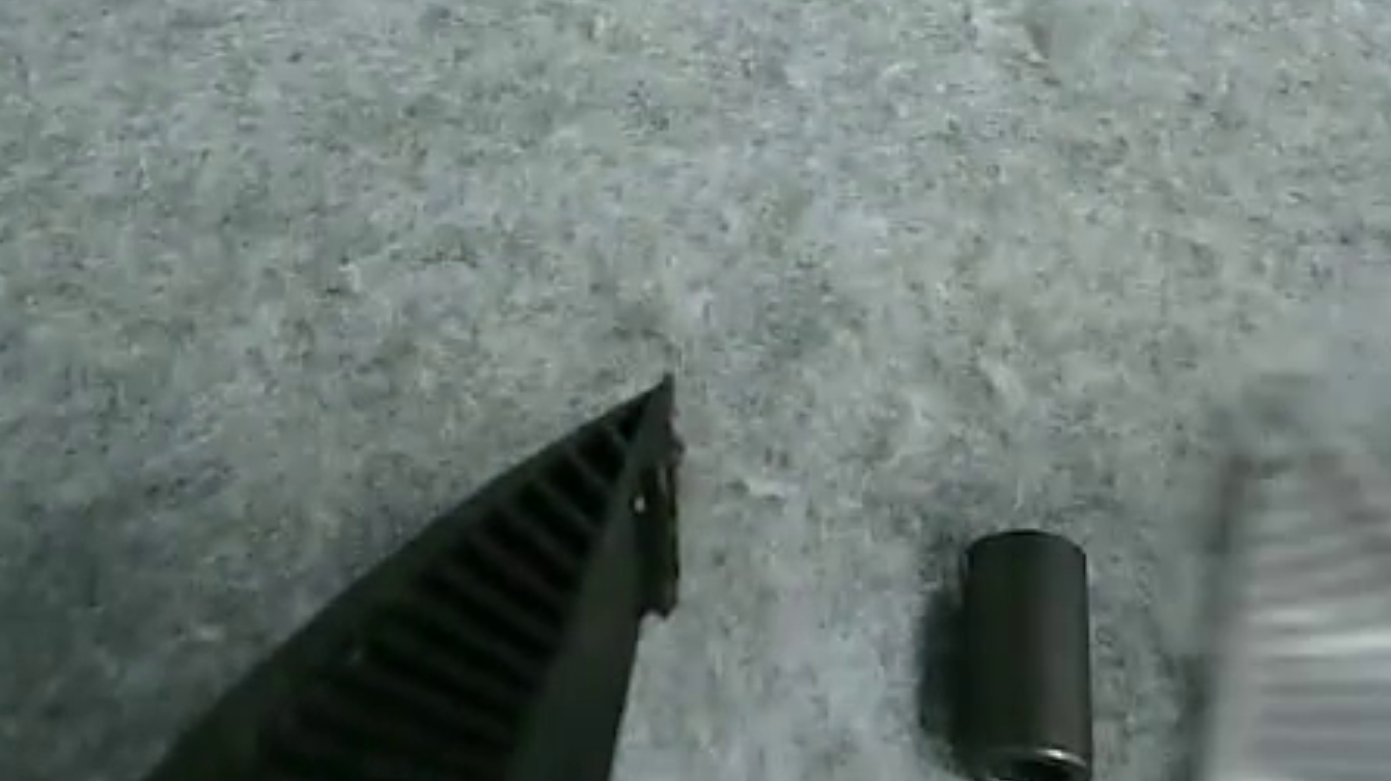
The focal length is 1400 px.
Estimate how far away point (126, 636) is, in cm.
18.0
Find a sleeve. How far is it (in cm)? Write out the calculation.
Location: (1028, 661)
Edges: (960, 664), (1090, 664)
Span in pixels = 1090 - 960 = 130 px
Actual span ~ 1.8 cm
Distance from the camera = focal length * actual span / span in pixels = 1400 * 1.8 / 130 = 19.4 cm
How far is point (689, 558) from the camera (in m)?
0.202
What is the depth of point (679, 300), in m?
0.232
